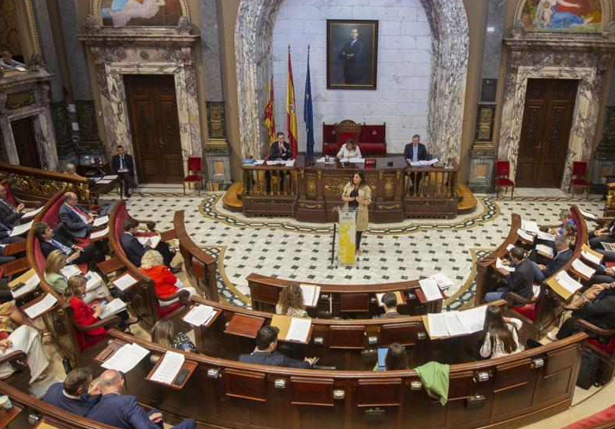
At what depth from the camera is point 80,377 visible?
429 cm

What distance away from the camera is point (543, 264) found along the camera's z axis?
735 centimetres

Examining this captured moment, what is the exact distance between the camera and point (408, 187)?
10663 mm

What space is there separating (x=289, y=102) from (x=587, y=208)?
7548 millimetres

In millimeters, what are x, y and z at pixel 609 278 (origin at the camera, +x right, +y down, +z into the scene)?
(4058, 859, 6302)

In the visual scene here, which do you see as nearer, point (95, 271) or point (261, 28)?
point (95, 271)

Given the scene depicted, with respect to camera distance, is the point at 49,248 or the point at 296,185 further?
the point at 296,185

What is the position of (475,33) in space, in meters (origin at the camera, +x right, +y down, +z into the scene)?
(3.95, -4.24, 11.00)

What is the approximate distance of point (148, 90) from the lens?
12218 millimetres

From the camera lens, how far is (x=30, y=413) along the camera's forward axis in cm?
422

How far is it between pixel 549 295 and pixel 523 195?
652 cm

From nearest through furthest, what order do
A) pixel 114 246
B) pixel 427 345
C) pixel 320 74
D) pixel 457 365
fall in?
pixel 457 365, pixel 427 345, pixel 114 246, pixel 320 74

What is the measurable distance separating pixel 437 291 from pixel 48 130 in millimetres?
9952

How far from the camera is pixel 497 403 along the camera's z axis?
4.67m

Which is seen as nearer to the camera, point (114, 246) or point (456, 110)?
point (114, 246)

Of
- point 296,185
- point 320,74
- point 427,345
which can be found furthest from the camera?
point 320,74

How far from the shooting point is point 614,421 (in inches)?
144

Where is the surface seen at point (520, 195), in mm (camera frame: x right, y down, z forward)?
(5410, -494, 11979)

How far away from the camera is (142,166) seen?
1298 cm

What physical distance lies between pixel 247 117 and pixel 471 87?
5.48 meters

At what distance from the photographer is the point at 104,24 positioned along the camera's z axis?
11721 mm

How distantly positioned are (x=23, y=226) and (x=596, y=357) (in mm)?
8540

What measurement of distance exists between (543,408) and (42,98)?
11.6 m
